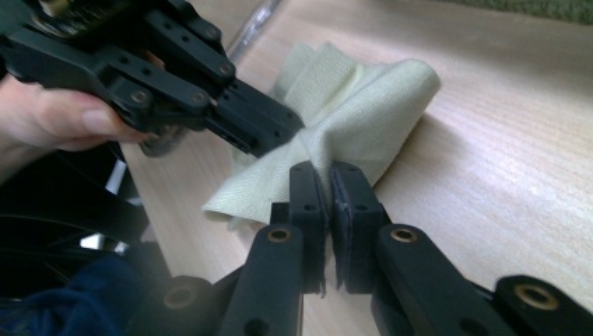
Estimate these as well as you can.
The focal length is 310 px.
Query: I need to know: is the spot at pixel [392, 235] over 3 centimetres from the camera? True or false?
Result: True
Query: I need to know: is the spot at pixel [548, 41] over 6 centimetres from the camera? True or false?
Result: True
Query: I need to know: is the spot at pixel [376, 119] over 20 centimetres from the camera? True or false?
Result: False
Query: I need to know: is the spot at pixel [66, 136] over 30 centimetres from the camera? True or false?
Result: False
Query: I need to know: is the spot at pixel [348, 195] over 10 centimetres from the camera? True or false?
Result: False
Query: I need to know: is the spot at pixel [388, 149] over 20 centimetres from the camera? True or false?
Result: False
